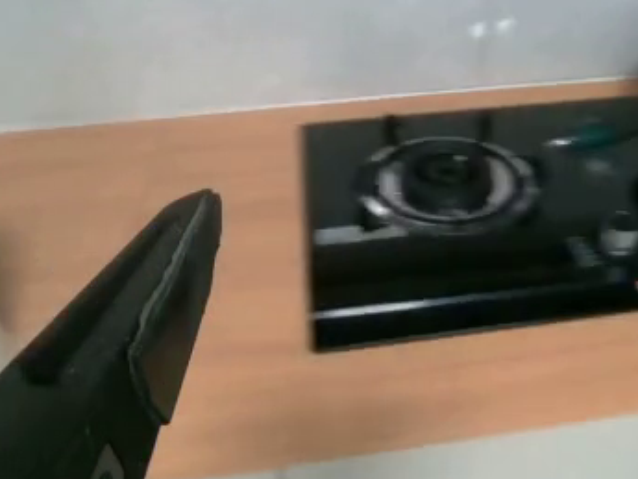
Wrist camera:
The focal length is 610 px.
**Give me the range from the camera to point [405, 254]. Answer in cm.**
60.7 cm

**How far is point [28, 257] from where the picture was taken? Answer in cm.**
66.0 cm

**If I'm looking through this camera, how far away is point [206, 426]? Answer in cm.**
48.2 cm

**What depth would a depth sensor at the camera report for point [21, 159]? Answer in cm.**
81.2 cm

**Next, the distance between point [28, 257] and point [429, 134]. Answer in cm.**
47.8 cm

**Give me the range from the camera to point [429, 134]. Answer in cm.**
77.6 cm

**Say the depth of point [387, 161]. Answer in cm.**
71.6 cm

